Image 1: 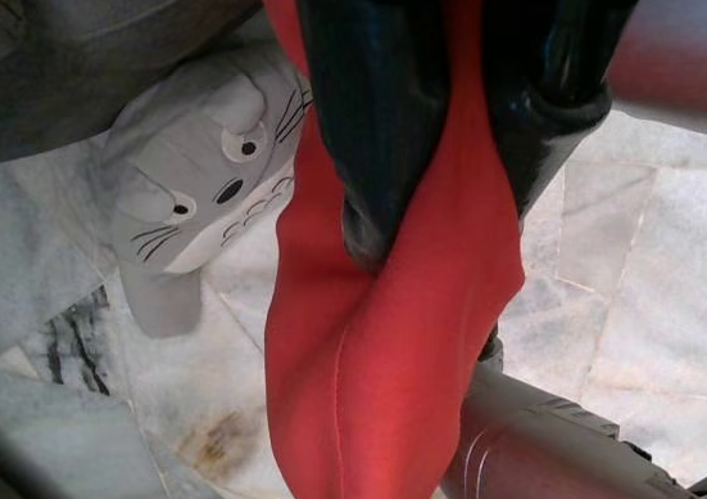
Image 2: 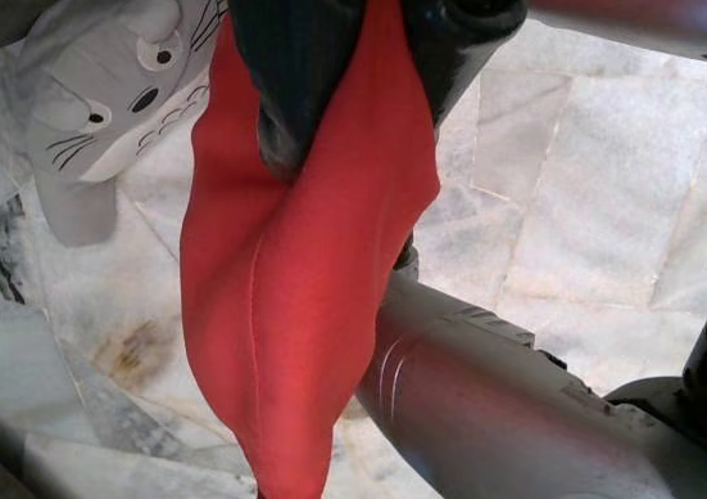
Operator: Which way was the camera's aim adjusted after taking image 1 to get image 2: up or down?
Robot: Down.
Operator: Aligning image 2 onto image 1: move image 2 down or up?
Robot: Down.
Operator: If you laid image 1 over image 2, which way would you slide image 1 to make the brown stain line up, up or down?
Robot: Up.
